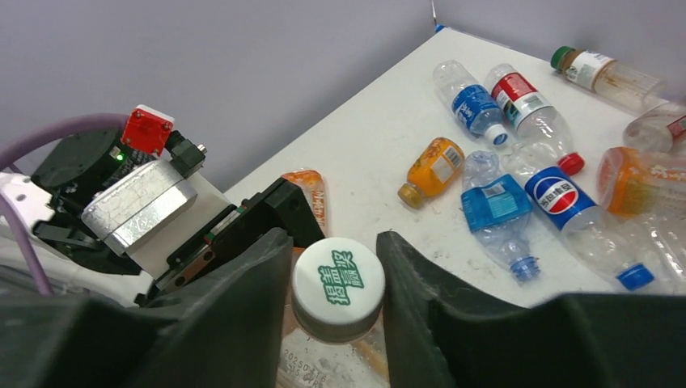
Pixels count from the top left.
For my depth test, please say which of the white cap at (338, 276) and the surface at (508, 163) is the farther object.
the surface at (508, 163)
i need the depth for the surface at (157, 72)
roughly 0.603 m
What is the depth value of the surface at (69, 83)?
roughly 0.542 m
How far is the surface at (387, 106) from me, looking through this camera?
roughly 0.750 m
From the camera's point of view, how much farther is the surface at (266, 153) than the surface at (26, 70)?
roughly 0.309 m
Range to the surface at (433, 128)?
roughly 0.669 m
What is the Euclidean distance between the surface at (508, 163) and the white cap at (338, 276)?
roughly 0.481 m
